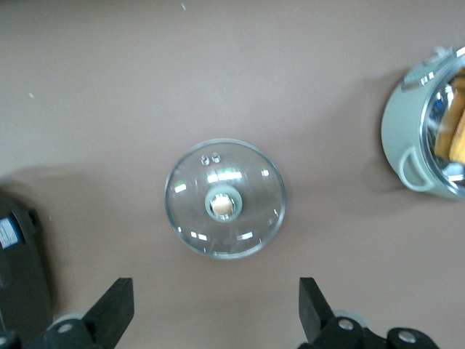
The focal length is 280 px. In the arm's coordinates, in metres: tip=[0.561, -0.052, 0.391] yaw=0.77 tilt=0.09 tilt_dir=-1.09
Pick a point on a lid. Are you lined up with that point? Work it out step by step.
Lid: at (225, 195)
Spot straight below the gripper: (234, 175)
Error right in the image: about -0.015 m
Error up in the image: about -0.030 m
Image right, in the arm's axes = (cos(yaw), sin(yaw)) = (cos(0.77), sin(0.77)) = (0.718, 0.696)
Image up, in the arm's axes = (-sin(yaw), cos(yaw)) = (-0.696, 0.718)
Move = error right * image right + error up * image up = -0.015 * (0.718, 0.696) + (-0.030) * (-0.696, 0.718) = (0.010, -0.032) m
Target = tip + move = (0.561, -0.052) + (0.010, -0.032) = (0.571, -0.084) m
Length of the move = sqrt(0.010^2 + (-0.032)^2) = 0.034 m
Lined up (within 0.02 m)? 0.034 >= 0.02, so no
